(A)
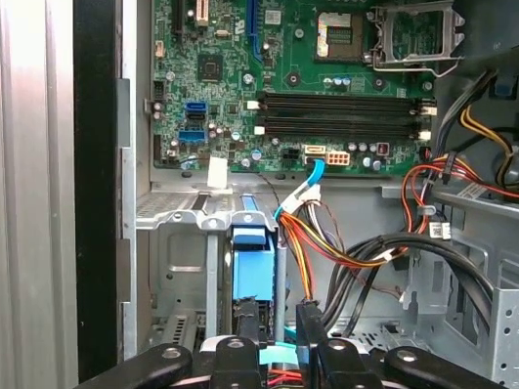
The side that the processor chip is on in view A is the right.
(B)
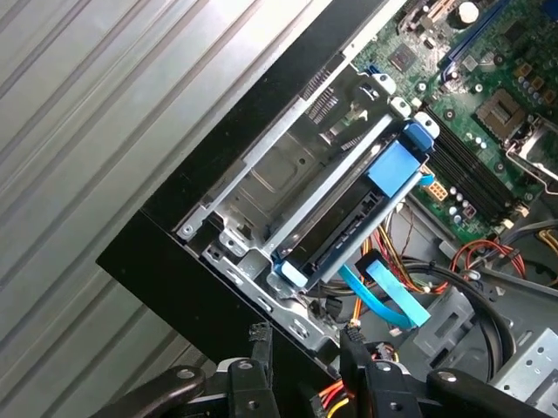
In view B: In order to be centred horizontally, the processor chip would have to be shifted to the left.
